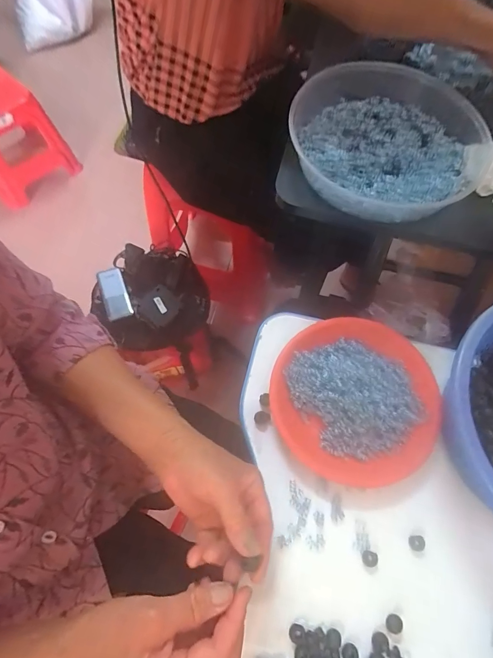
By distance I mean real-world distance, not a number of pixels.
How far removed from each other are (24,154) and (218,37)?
1.059m

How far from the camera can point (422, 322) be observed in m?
0.474

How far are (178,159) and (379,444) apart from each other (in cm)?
63.4

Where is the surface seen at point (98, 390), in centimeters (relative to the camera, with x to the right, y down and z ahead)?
(-15.0, 6.5, 36.1)

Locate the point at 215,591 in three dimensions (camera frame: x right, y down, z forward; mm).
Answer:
(-24, 208, 259)

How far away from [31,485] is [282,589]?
0.258 metres

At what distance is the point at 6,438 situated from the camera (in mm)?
278

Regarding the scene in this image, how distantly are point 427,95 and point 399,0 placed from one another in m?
0.107

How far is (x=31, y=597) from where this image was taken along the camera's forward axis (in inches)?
13.68

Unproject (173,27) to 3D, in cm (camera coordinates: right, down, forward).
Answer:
(-10.5, -44.1, 56.7)

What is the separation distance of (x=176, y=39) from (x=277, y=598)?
0.761 m

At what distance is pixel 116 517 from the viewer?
40.6 centimetres

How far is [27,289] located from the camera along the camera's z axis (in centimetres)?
33.1

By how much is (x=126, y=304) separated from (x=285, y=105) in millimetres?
485

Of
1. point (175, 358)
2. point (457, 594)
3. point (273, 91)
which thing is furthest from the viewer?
point (175, 358)

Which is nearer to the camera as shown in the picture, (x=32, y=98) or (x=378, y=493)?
(x=378, y=493)

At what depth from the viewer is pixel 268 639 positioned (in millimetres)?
310

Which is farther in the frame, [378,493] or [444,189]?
[444,189]

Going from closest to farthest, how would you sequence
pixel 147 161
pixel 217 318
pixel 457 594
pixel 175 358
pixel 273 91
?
pixel 457 594
pixel 273 91
pixel 147 161
pixel 175 358
pixel 217 318

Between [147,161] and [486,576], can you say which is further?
[147,161]

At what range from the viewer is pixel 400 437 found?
1.246ft

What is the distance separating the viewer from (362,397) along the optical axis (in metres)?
0.376

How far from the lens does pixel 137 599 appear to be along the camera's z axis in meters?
0.256
